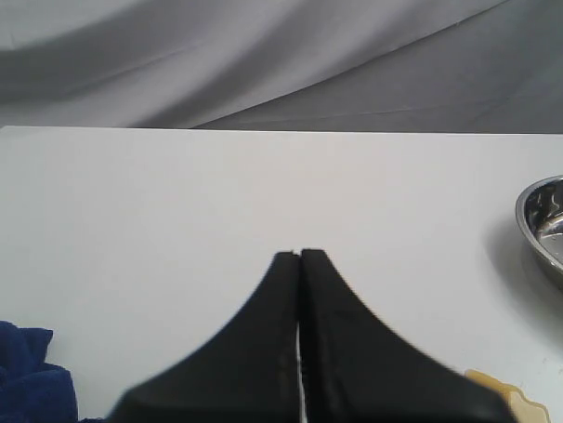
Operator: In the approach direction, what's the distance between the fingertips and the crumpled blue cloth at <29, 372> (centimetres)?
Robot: 13.6 centimetres
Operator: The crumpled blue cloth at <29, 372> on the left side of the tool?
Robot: yes
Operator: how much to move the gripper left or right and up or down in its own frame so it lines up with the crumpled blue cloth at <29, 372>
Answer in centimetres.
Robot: 17.4 centimetres left, 15.0 centimetres down
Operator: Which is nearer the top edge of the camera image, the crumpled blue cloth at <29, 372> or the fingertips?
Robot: the fingertips
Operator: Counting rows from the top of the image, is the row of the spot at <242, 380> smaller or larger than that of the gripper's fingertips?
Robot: larger
